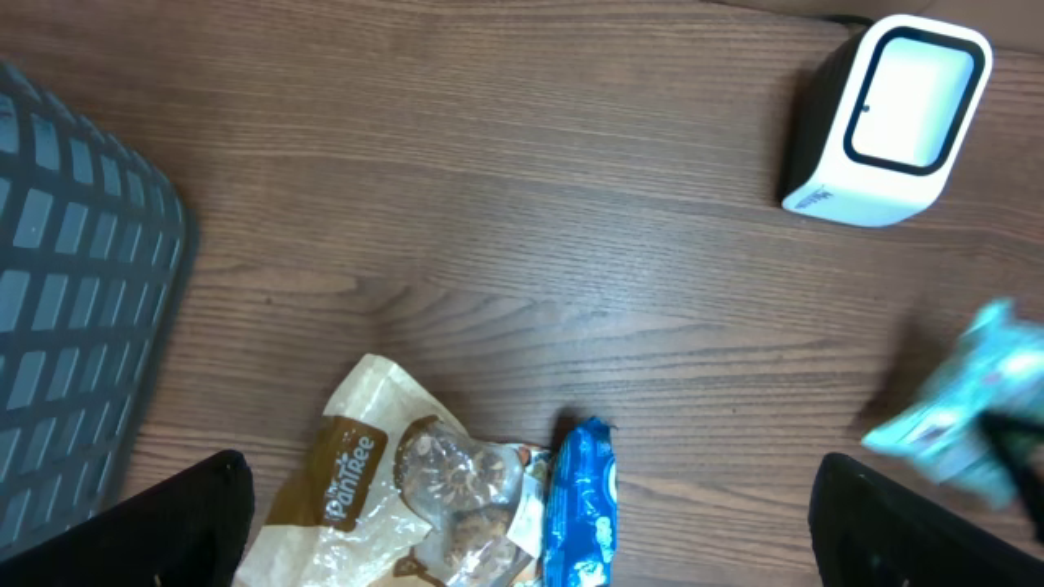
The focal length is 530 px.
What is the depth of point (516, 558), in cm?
35.4
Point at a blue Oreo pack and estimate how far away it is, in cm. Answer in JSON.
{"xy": [581, 499], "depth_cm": 35.0}
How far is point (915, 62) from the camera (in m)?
0.336
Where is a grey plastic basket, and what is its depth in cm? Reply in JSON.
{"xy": [95, 222], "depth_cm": 26.8}
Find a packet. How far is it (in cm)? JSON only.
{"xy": [408, 511], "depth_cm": 34.8}
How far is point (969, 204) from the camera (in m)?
0.422
